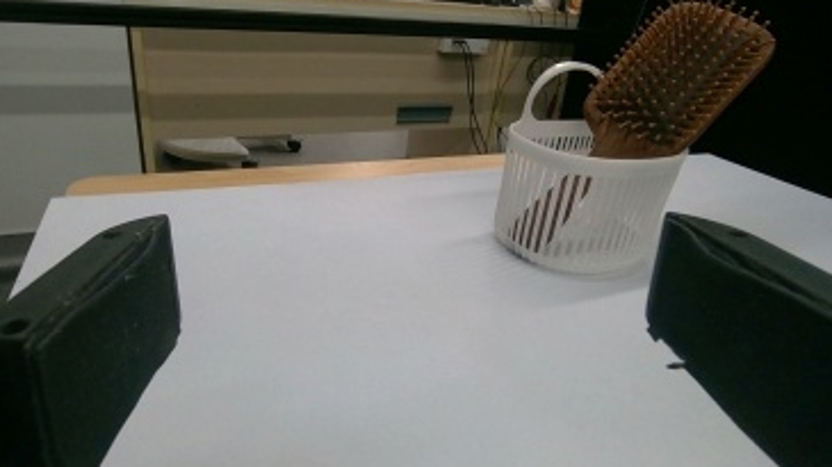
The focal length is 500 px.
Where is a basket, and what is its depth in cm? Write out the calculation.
Location: (580, 203)
Edges: (508, 146), (666, 198)
Span in pixels = √((666 - 508)² + (198 - 146)²) = 166 px
Physical span ≈ 11.7 cm
Depth = focal length × physical span / span in pixels = 500 × 11.7 / 166 = 35.2 cm
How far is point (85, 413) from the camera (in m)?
0.063
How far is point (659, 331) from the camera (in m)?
0.089
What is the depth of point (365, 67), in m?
1.547
